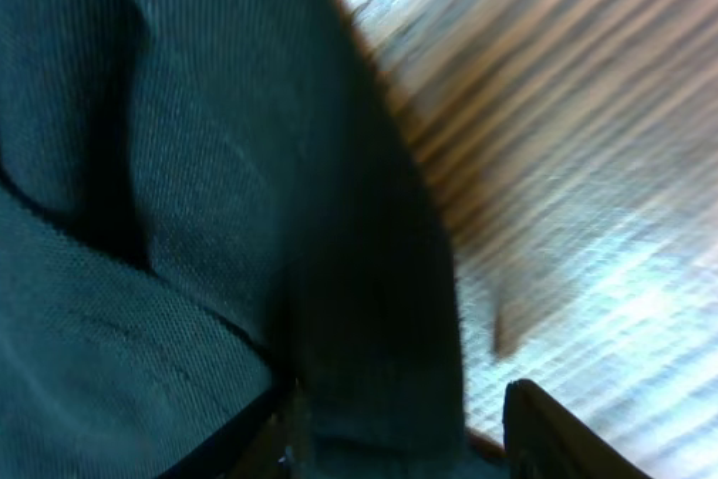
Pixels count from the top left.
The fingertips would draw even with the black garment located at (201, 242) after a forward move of 1.3 cm.
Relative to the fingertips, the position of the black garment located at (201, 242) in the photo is higher.
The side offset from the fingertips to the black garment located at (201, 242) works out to 4.2 cm left.
